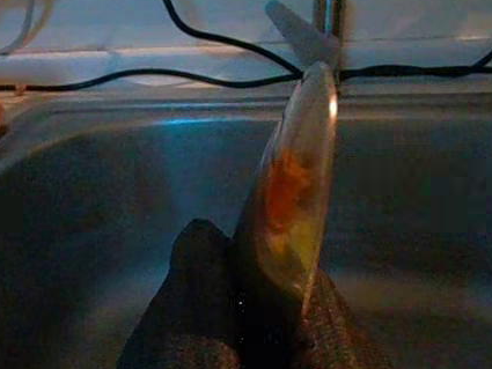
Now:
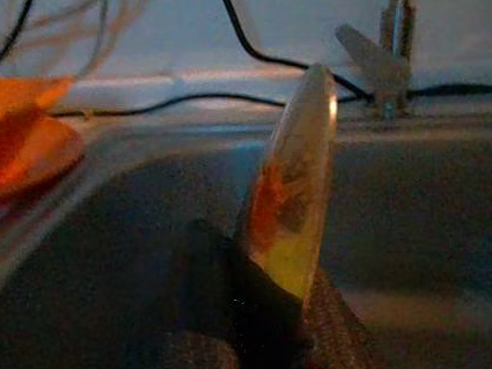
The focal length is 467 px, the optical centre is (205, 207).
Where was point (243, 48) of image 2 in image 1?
[175, 23]
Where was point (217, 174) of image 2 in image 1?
[148, 151]
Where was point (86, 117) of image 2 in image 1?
[18, 91]
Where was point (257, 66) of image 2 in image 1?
[191, 43]
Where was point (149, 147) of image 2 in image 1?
[78, 122]
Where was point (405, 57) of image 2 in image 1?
[338, 37]
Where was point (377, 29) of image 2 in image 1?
[310, 7]
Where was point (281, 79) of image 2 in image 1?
[216, 56]
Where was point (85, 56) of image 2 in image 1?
[15, 27]
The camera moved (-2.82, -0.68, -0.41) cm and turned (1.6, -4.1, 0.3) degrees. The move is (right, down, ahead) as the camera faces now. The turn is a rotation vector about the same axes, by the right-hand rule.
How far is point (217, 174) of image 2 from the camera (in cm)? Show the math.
Match in image 1: (148, 151)
Lens distortion: small
Corrected for the turn = (148, 151) rotated by (-1.6, 4.1, -0.3) degrees = (182, 165)
Shift in x = 182 - 217 = -35 px
Pixels from centre = 182 - 205 = -23 px
Depth = (focal length * move right - pixels from centre * move ahead) / shift = (467 * (-2.82) - (-23) * (-0.41)) / (-35) = (-1316.94 - 9.43) / (-35) = -1326.37 / (-35) = 37.9 cm
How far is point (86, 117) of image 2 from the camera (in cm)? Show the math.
Match in image 1: (18, 91)
Lens distortion: small
Corrected for the turn = (18, 91) rotated by (-1.6, 4.1, -0.3) degrees = (56, 108)
Shift in x = 56 - 86 = -30 px
Pixels from centre = 56 - 205 = -149 px
Depth = (focal length * move right - pixels from centre * move ahead) / shift = (467 * (-2.82) - (-149) * (-0.41)) / (-30) = (-1316.94 - 61.09) / (-30) = -1378.03 / (-30) = 45.9 cm
